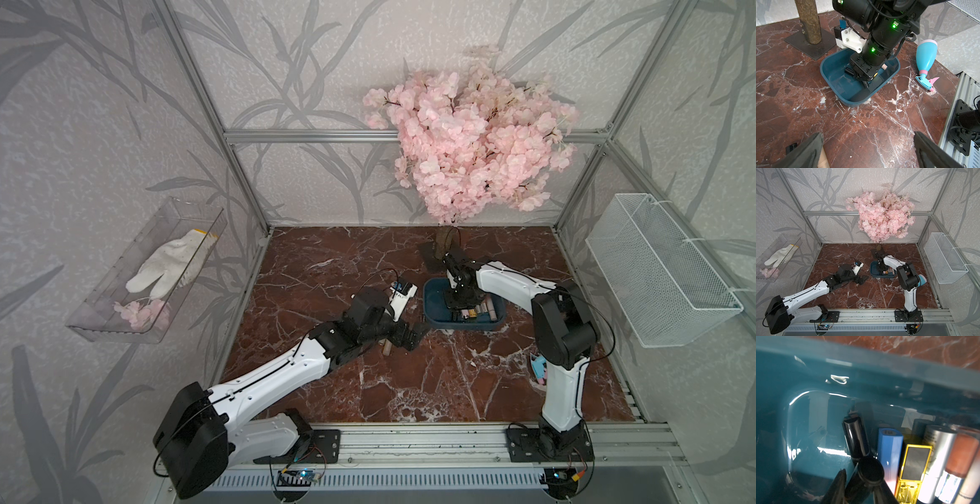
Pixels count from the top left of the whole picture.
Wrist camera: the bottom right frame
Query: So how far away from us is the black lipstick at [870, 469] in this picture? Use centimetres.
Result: 6.8 cm.
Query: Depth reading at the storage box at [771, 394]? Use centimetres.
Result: 6.9 cm.
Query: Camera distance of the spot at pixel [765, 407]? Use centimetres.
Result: 7.0 cm.
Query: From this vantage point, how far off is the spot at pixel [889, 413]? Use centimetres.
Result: 10.0 cm.
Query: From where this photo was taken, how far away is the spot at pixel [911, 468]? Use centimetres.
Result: 9.4 cm.
